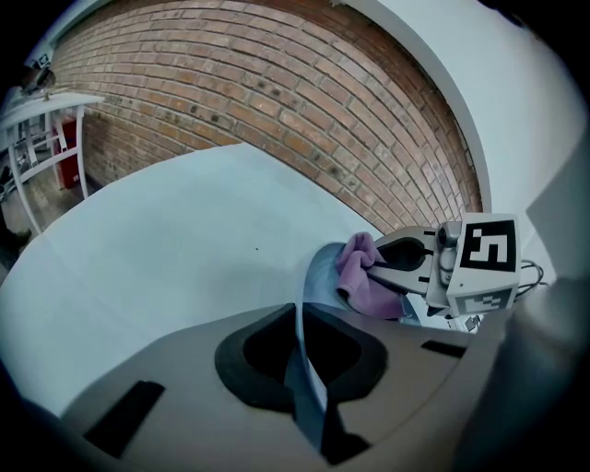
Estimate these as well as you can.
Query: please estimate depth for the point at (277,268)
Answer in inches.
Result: Around 5.7 inches
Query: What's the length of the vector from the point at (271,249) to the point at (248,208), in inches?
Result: Around 2.8 inches
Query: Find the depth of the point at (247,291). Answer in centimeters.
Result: Around 11.0 centimeters
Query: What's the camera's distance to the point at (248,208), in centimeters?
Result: Around 18.7 centimeters
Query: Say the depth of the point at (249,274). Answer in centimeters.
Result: Around 12.2 centimeters
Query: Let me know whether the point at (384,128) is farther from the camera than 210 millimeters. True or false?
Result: True
